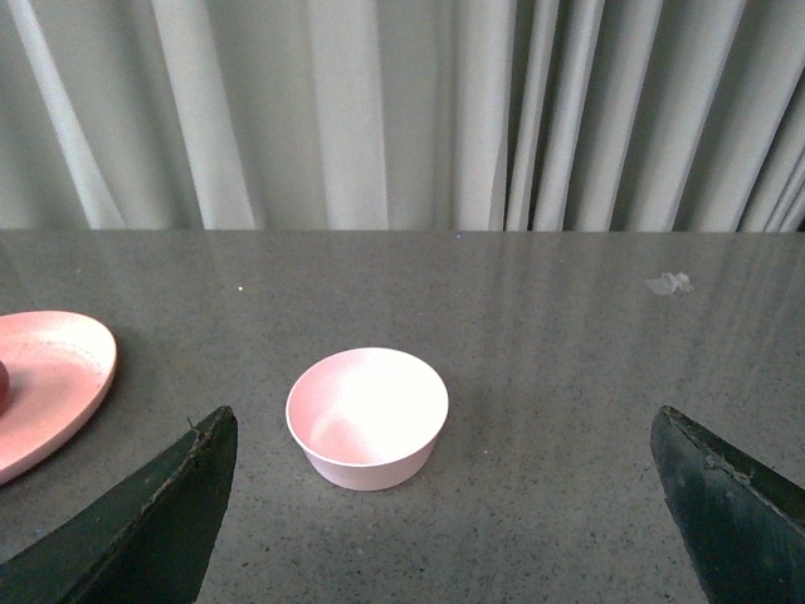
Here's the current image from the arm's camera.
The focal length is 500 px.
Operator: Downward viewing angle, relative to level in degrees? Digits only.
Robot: 33
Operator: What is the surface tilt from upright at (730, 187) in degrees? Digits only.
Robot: 8
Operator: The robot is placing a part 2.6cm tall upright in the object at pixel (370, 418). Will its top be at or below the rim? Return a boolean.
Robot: true
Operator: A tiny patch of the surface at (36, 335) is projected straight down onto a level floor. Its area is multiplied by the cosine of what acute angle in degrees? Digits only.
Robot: 36
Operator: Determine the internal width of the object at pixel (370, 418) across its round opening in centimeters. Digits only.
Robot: 11.3
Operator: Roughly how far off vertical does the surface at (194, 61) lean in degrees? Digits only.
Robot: 3
